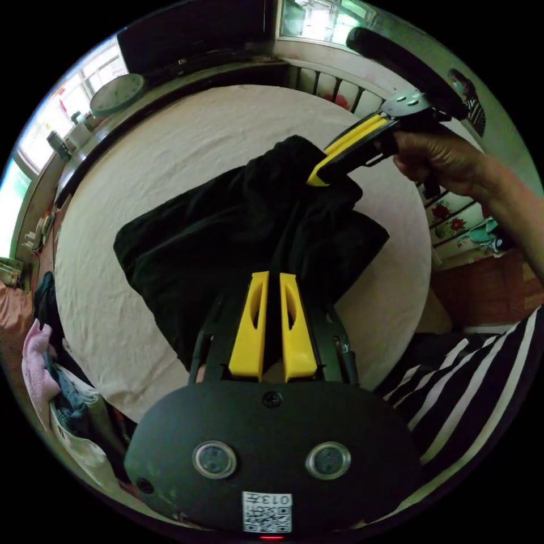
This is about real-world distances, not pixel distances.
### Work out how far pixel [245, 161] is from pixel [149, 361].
Roughly 42.9 cm.

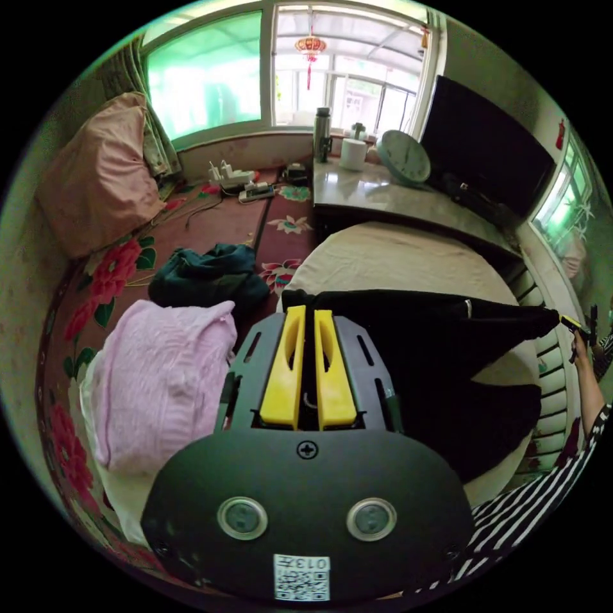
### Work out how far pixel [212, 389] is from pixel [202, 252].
Roughly 69.2 cm.

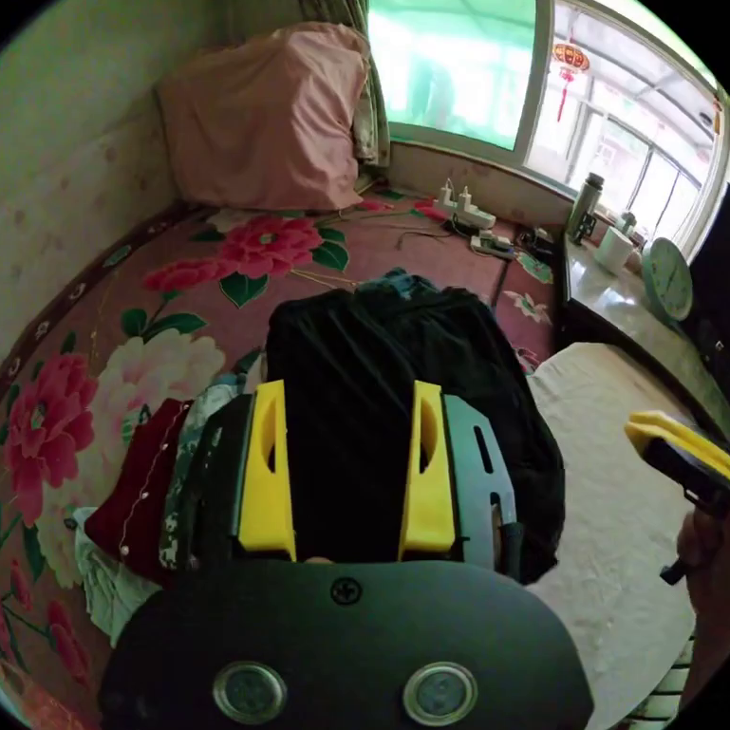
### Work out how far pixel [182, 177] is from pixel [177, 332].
Roughly 138.8 cm.

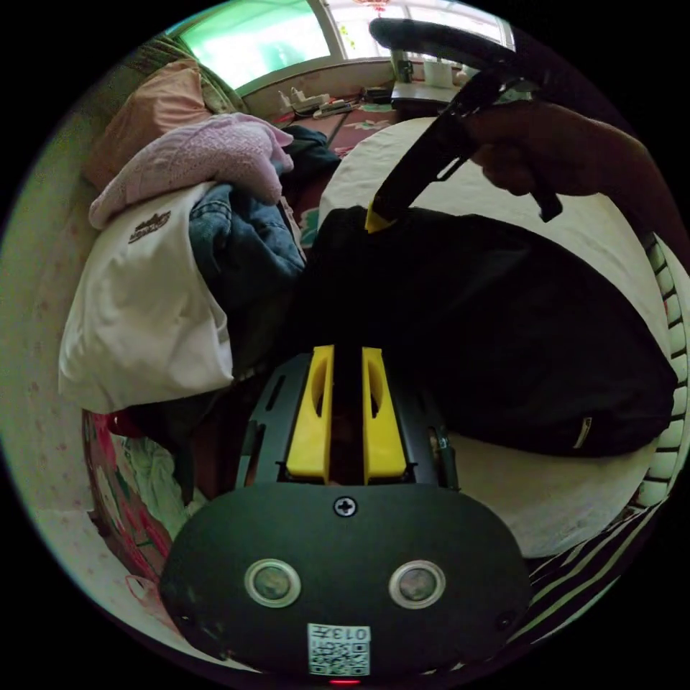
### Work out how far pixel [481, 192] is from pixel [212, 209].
Roughly 43.3 cm.

